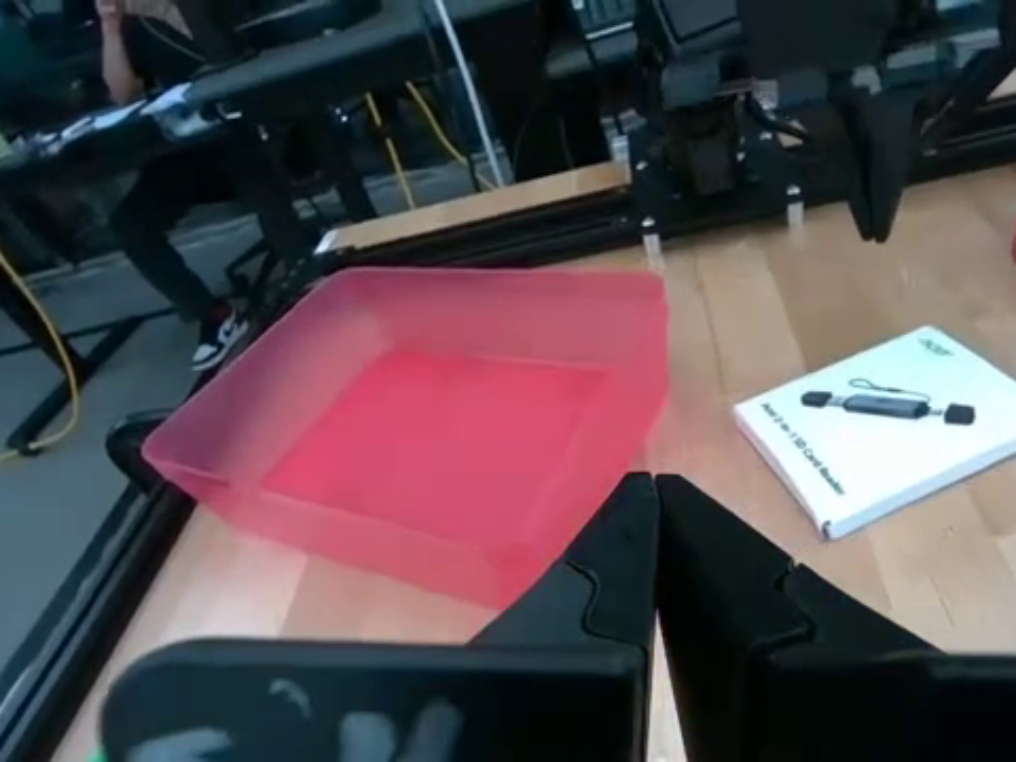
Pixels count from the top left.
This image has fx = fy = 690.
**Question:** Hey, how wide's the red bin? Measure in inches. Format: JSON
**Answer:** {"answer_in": 10.8}

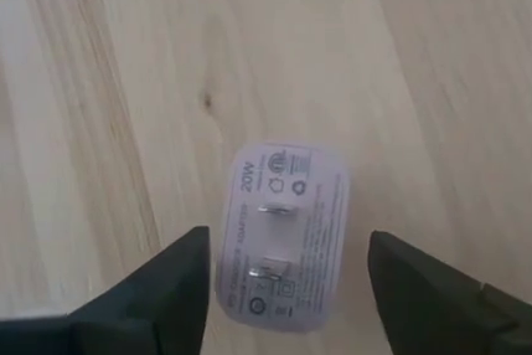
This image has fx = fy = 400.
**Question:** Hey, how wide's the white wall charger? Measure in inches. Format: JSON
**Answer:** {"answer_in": 1.0}

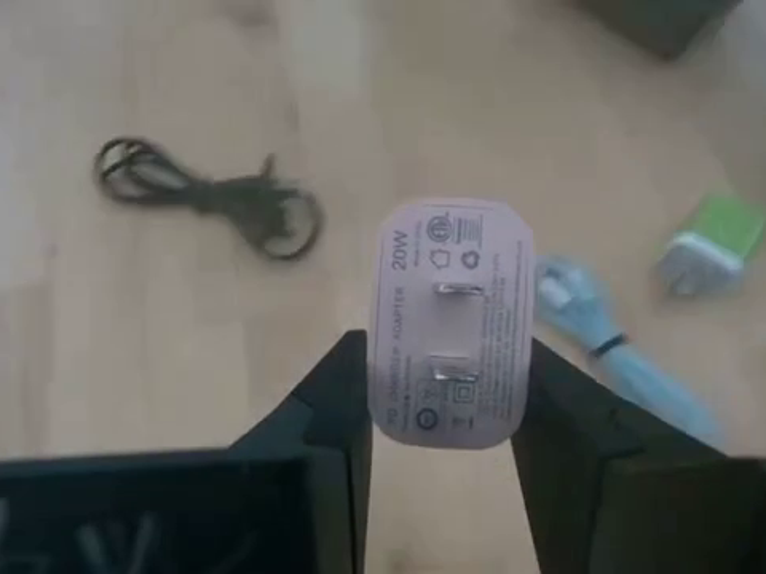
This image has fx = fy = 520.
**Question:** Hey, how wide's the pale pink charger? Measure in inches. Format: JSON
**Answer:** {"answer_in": 1.1}

